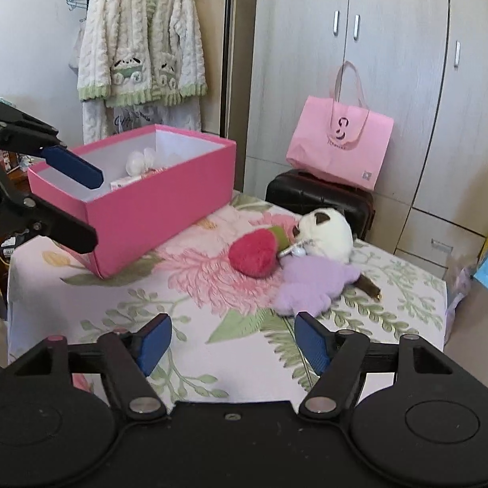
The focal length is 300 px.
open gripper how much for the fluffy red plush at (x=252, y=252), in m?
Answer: Around 0.060 meters across.
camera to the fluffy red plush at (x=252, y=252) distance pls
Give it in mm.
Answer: 358 millimeters.
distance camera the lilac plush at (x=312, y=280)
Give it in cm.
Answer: The lilac plush at (x=312, y=280) sits about 33.1 centimeters away.
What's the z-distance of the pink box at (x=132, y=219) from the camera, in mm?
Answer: It's about 348 millimeters away.
